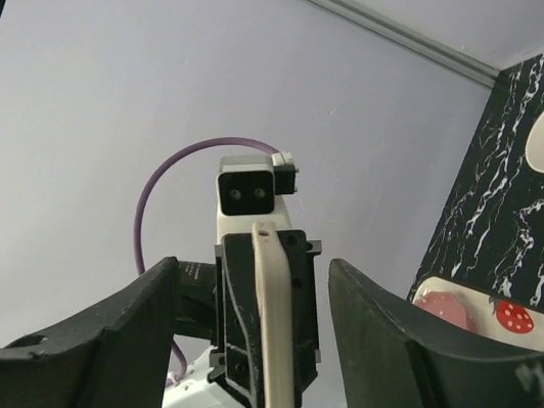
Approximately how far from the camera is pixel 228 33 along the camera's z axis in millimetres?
795

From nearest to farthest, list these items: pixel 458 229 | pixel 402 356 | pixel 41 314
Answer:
1. pixel 402 356
2. pixel 458 229
3. pixel 41 314

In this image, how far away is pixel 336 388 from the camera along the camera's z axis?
84.3 cm

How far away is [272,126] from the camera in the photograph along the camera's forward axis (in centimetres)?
80.8

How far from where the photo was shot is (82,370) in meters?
0.065

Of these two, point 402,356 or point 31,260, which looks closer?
point 402,356

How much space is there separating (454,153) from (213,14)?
22.05 inches

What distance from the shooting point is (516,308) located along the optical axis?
52.1 cm

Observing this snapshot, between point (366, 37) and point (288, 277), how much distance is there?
77.2cm

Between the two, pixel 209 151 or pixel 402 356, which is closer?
pixel 402 356

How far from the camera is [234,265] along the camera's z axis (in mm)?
269

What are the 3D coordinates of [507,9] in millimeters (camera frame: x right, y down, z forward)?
(383, -316, 666)

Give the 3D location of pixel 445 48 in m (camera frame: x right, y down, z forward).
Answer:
(0.348, -0.313, 0.820)

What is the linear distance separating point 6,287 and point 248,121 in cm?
58.6

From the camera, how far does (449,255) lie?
723 mm

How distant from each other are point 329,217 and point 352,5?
41.9cm

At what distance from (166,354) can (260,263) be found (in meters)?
0.056

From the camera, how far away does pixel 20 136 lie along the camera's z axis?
30.08 inches

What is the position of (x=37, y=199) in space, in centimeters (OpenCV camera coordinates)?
(-46.3, -0.8, 76.9)

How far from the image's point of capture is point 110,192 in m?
0.783

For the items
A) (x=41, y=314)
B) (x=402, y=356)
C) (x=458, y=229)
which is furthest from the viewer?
(x=41, y=314)

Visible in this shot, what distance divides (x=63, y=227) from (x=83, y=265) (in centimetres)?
8.4
